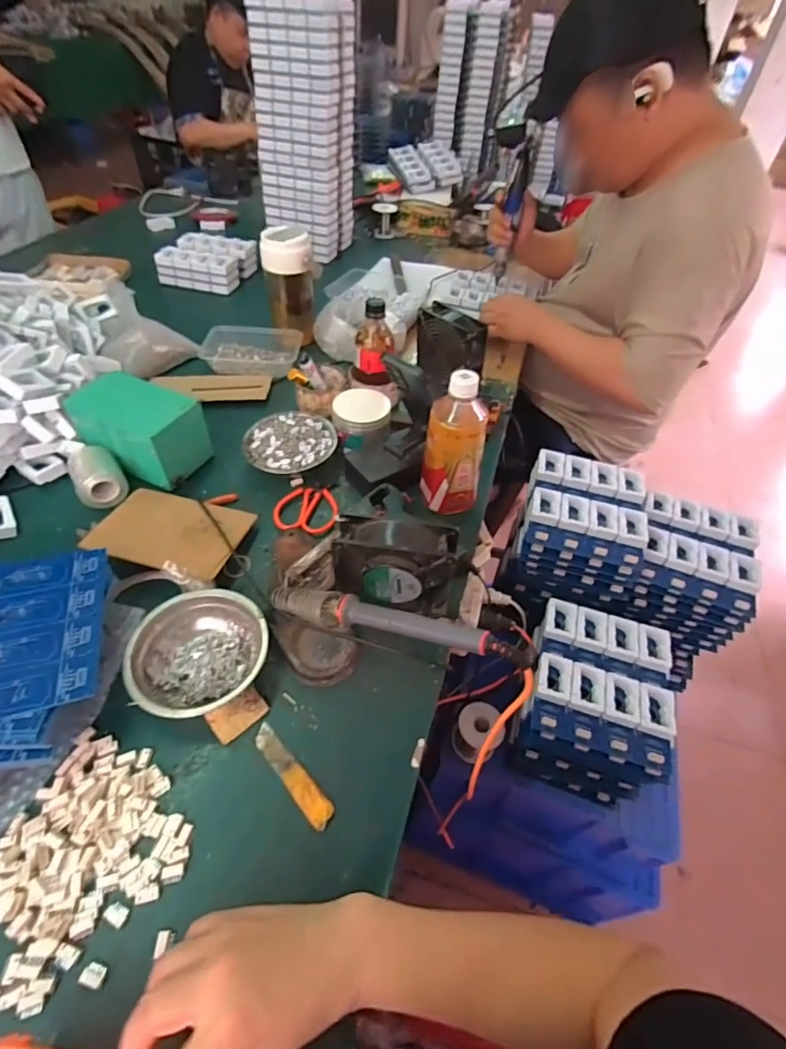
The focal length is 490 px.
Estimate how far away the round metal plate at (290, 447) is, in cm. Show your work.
Edges: (242, 443), (337, 443)
Physical size parallel to the image plane ~ 13.4 cm
Apparent size = 337 - 242 = 95 px
Distance = focal length * physical size / apparent size = 490 * 13.4 / 95 = 69.1 cm
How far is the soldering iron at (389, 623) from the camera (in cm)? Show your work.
Edges: (271, 596), (535, 651)
Physical size parallel to the image plane ~ 22.5 cm
Apparent size = sqrt((535 - 271)**2 + (651 - 596)**2) = 270 px
Distance = focal length * physical size / apparent size = 490 * 22.5 / 270 = 40.8 cm
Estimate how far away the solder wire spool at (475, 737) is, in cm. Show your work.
Edges: (472, 701), (472, 765)
Physical size parallel to the image plane ~ 9.4 cm
Apparent size = 765 - 701 = 64 px
Distance = focal length * physical size / apparent size = 490 * 9.4 / 64 = 72.0 cm
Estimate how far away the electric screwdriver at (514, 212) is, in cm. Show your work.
Edges: (528, 141), (495, 282)
Physical size parallel to the image plane ~ 29.5 cm
Apparent size = sqrt((528 - 495)**2 + (282 - 141)**2) = 145 px
Distance = focal length * physical size / apparent size = 490 * 29.5 / 145 = 99.7 cm
